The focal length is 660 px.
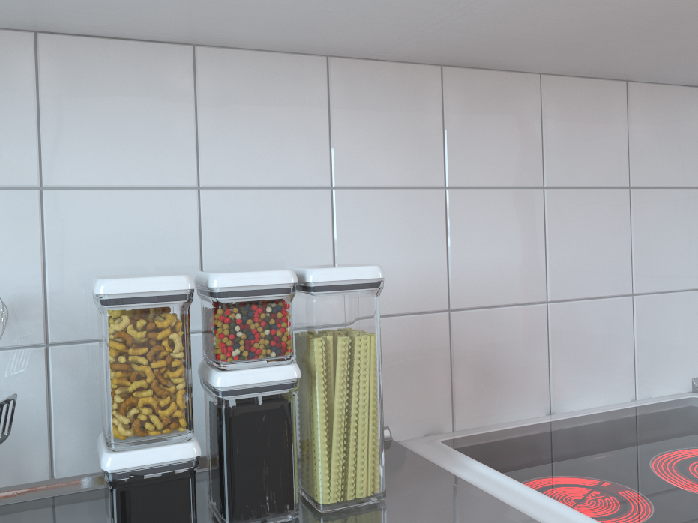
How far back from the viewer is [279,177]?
2.95 ft

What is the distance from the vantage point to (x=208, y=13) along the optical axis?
0.74 meters

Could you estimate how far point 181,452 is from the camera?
0.64m

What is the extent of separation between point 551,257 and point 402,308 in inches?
11.3

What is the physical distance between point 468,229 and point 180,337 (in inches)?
20.9

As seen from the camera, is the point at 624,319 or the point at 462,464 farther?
the point at 624,319

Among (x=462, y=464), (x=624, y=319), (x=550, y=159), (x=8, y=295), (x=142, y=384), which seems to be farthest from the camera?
(x=624, y=319)

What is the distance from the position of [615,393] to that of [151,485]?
826 mm

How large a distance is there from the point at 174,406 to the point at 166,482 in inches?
2.9

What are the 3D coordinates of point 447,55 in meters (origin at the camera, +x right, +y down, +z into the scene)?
(0.14, -0.30, 0.95)

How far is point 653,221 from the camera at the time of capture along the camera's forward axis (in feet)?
3.88

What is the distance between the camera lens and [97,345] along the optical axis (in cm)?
81

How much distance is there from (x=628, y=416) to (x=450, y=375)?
29cm

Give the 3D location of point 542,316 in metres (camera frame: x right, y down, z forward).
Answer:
(0.31, 0.09, 1.09)

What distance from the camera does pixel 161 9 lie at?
719mm

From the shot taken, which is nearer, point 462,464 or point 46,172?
point 46,172

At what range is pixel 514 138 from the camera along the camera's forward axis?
3.47 ft

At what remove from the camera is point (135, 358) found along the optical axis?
624mm

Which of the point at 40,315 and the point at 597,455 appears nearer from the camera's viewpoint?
the point at 40,315

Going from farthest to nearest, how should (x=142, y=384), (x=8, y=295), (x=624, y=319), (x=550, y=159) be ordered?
(x=624, y=319) > (x=550, y=159) > (x=8, y=295) > (x=142, y=384)

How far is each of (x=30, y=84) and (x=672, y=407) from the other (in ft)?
3.46

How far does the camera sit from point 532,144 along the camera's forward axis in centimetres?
107

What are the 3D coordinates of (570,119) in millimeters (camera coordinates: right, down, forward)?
(366, -235, 1103)
